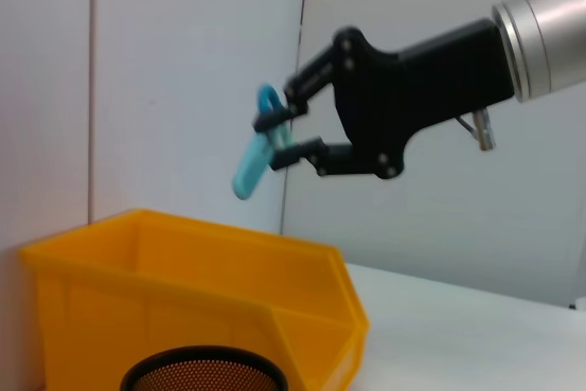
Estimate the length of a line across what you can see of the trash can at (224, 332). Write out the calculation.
Actual span ≈ 24.9 cm
Edge pixels: (33, 296), (362, 358)
Span in the image = √((362 − 33)² + (358 − 296)²) = 335 px
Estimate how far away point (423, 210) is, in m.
0.861
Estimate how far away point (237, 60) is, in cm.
68.1
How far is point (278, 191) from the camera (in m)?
0.885
